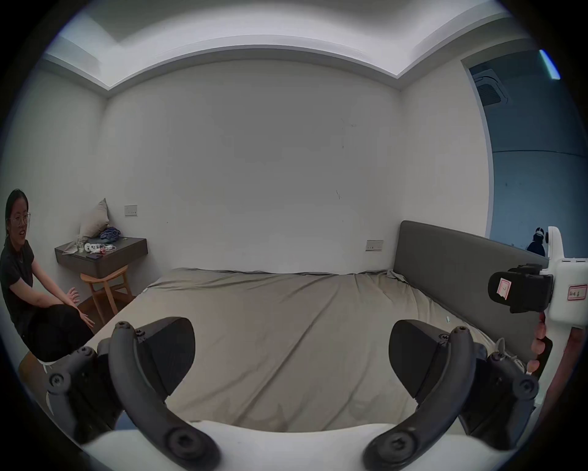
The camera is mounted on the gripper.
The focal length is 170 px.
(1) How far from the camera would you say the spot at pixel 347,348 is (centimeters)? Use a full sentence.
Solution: Seen from the camera, the spot at pixel 347,348 lies at a depth of 60.7 centimeters.
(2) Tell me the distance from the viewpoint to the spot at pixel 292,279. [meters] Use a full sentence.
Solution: Along the camera's viewing axis, the spot at pixel 292,279 is 1.270 meters out.
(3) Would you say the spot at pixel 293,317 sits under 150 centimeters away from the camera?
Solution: Yes.
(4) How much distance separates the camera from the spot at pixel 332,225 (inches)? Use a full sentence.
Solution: From the viewpoint of this photo, the spot at pixel 332,225 is 52.6 inches away.
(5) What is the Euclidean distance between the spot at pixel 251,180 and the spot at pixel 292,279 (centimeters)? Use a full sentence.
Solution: Going straight from the spot at pixel 251,180 to the spot at pixel 292,279 covers 78.4 centimeters.
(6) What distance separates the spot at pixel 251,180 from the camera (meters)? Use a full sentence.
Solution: The camera is separated from the spot at pixel 251,180 by 1.194 meters.
